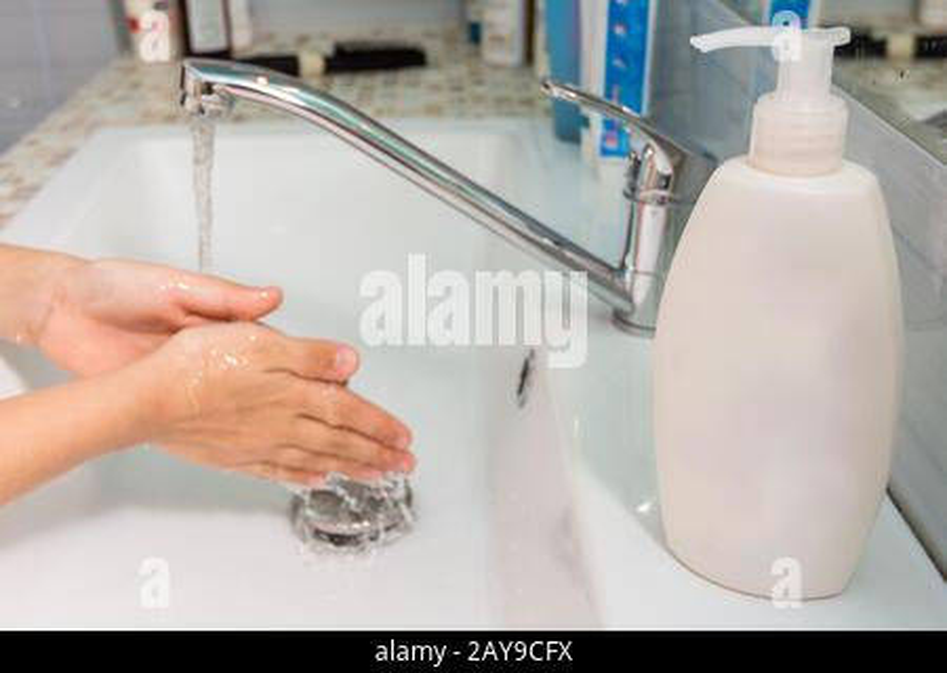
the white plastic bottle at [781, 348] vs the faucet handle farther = the faucet handle
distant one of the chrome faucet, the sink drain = the sink drain
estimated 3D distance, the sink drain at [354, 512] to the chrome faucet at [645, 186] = 10 in
